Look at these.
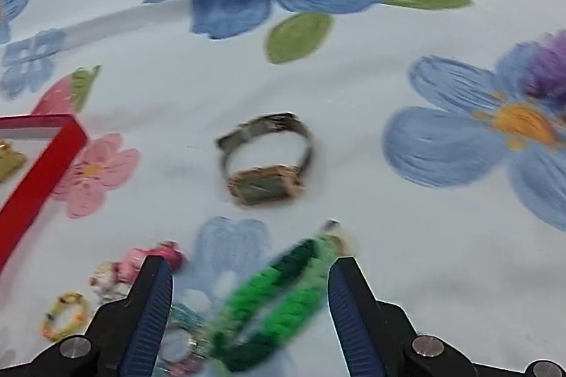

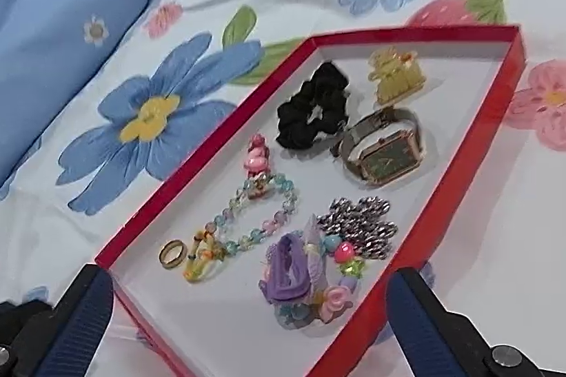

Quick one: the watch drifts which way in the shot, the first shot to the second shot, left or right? right
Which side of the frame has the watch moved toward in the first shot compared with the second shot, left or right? left
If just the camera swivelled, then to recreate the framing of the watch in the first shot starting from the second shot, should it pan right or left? right
